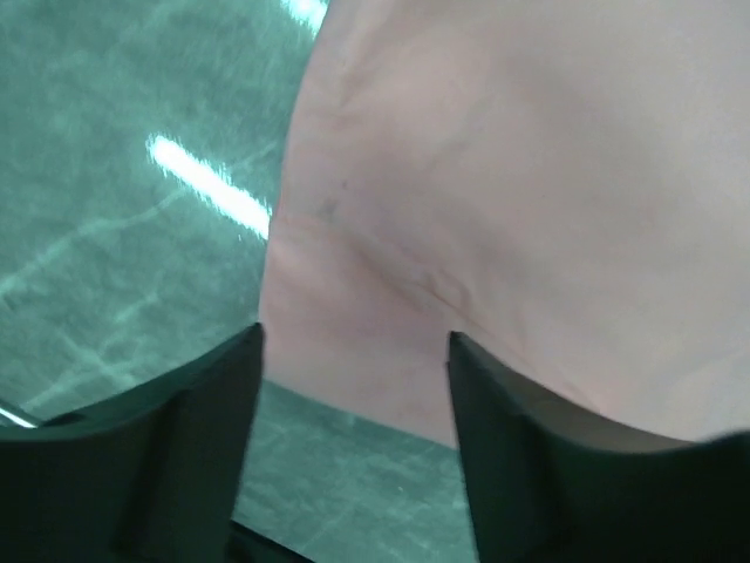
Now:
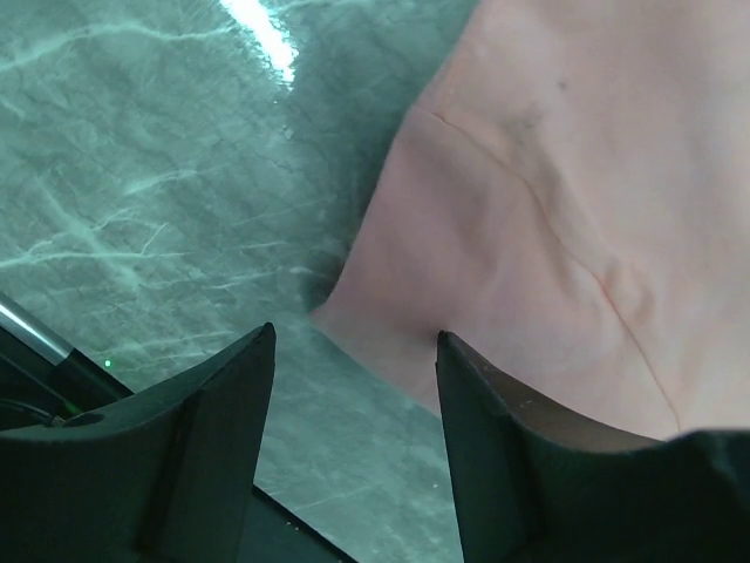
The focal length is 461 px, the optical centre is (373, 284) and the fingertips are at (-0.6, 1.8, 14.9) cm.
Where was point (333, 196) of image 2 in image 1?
[245, 286]
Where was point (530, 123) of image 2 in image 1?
[330, 210]
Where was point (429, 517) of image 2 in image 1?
[409, 522]
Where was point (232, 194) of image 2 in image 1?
[182, 303]
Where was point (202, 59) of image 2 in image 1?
[145, 230]
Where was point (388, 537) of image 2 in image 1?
[386, 554]
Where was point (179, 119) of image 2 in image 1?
[139, 267]
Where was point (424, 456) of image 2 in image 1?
[381, 463]
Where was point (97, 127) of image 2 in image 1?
[91, 286]
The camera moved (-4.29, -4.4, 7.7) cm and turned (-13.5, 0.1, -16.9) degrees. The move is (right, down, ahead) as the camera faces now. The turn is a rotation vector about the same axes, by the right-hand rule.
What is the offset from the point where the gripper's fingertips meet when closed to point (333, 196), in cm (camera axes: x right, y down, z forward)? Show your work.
In image 1: (245, 286)
Lens distortion: small
Corrected for the turn = (245, 286) rotated by (13.5, -0.1, 16.9) degrees = (261, 138)
Parallax in x = 261 − 333 = -72 px
Pixels from centre = 261 − 373 = -112 px
Depth = (focal length × move right − pixels from centre × move ahead) ÷ parallax = (461 × (-4.29) − (-112) × 7.7) ÷ (-72) = (-1977.69 − (-862.4)) ÷ (-72) = -1115.29 ÷ (-72) = 15.5 cm
Right of the camera = (x − centre x) × depth ÷ focal length = (333 − 373) × 15.5 ÷ 461 = -1.3 cm
Down from the camera = (y − centre y) × depth ÷ focal length = (196 − 284) × 15.5 ÷ 461 = -3.0 cm
From the fingertips = (right, down, depth) − fingertips = (-1.3, -3.0, 15.5) − (-0.6, 1.8, 14.9) = (-0.7, -4.8, 0.6) cm
Would the fingertips close on that exact spot? no
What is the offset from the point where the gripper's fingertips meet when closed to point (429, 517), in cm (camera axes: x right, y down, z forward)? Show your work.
In image 1: (409, 522)
Lens distortion: small
Corrected for the turn = (409, 522) rotated by (13.5, -0.1, 16.9) degrees = (356, 399)
Parallax in y = 399 − 517 = -118 px
Pixels from centre = 399 − 284 = 115 px
Depth = (focal length × move down − pixels from centre × move ahead) ÷ parallax = (461 × (-4.4) − 115 × 7.7) ÷ (-118) = (-2028.4 − 885.5) ÷ (-118) = -2913.9 ÷ (-118) = 24.7 cm
Right of the camera = (x − centre x) × depth ÷ focal length = (429 − 373) × 24.7 ÷ 461 = 3.0 cm
Down from the camera = (y − centre y) × depth ÷ focal length = (517 − 284) × 24.7 ÷ 461 = 12.5 cm
From the fingertips = (right, down, depth) − fingertips = (3.0, 12.5, 24.7) − (-0.6, 1.8, 14.9) = (3.6, 10.7, 9.8) cm
Would the fingertips close on that exact spot? no
